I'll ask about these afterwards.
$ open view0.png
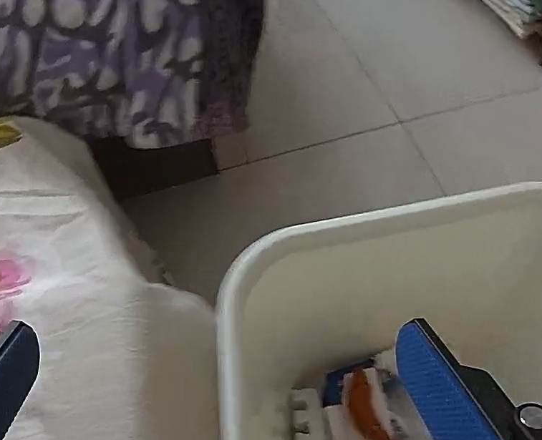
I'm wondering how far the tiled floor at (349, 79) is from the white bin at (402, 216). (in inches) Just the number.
20.7
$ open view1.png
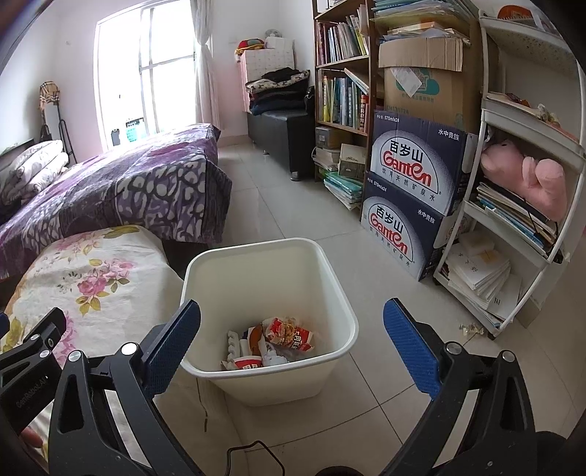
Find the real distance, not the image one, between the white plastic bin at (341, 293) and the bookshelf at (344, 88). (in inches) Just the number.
37.5
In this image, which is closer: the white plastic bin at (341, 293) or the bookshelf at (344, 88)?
white plastic bin
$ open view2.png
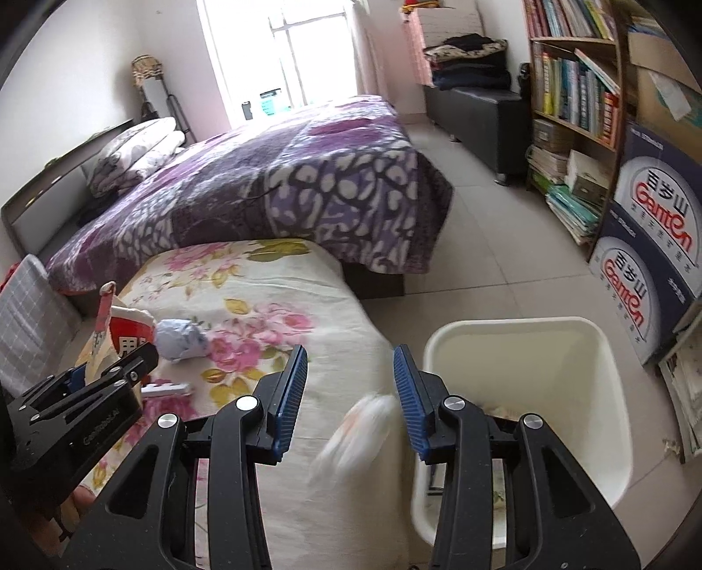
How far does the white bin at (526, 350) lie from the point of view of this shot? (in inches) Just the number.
10.4
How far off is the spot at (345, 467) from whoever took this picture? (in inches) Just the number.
7.5
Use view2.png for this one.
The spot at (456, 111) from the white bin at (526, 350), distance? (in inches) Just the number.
58.0
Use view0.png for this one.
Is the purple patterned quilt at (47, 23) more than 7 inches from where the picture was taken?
yes
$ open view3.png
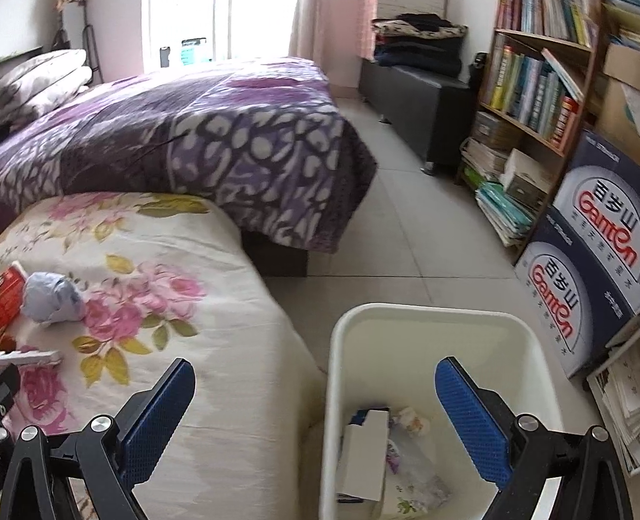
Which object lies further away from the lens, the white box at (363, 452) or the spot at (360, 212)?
spot at (360, 212)
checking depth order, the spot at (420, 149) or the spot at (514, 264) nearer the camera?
spot at (514, 264)
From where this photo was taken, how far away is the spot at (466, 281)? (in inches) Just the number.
27.3
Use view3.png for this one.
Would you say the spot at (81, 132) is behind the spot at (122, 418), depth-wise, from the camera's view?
yes
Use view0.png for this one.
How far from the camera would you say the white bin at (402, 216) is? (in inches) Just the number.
9.1
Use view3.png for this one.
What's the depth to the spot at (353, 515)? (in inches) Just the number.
11.8
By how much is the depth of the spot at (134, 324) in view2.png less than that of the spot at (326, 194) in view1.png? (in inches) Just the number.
40.8
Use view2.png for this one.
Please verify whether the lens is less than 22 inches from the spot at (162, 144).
no
